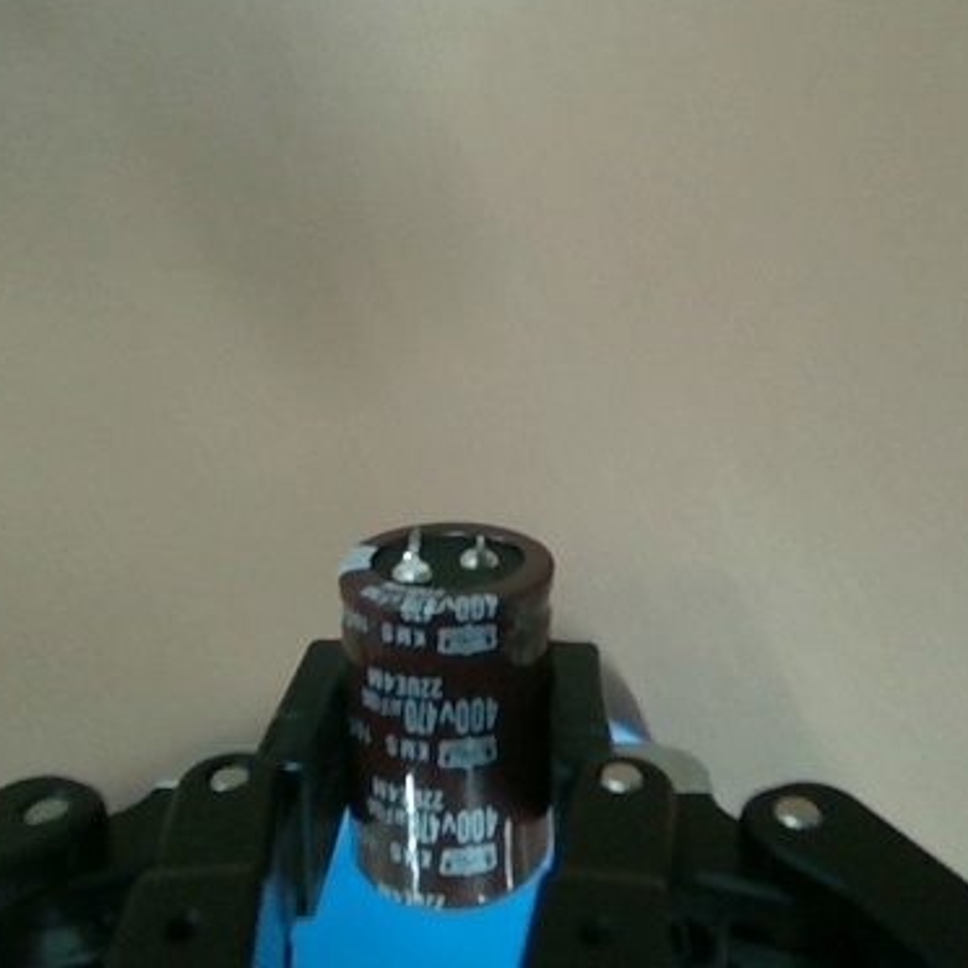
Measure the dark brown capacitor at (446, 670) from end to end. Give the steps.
Actual span: about 5.1 cm
Edges: (446, 524), (446, 906)
Apparent span = 906 - 524 = 382 px
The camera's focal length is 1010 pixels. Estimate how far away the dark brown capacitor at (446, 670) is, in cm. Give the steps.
Depth = focal length * actual span / apparent span = 1010 * 5.1 / 382 = 13.5 cm
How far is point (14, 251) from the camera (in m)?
0.29
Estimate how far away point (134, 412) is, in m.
0.30
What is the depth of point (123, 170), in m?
0.29
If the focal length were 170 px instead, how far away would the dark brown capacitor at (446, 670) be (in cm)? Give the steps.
Depth = focal length * actual span / apparent span = 170 * 5.1 / 382 = 2.3 cm
